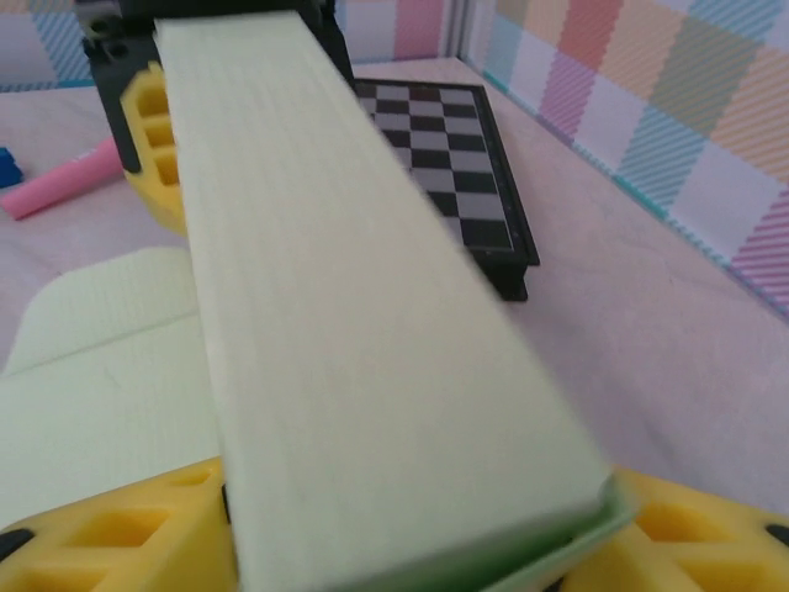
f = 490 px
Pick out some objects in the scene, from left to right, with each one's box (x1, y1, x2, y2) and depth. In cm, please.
pink marker: [0, 138, 123, 220], 47.1 cm
black checkered chessboard: [356, 80, 530, 253], 52.9 cm

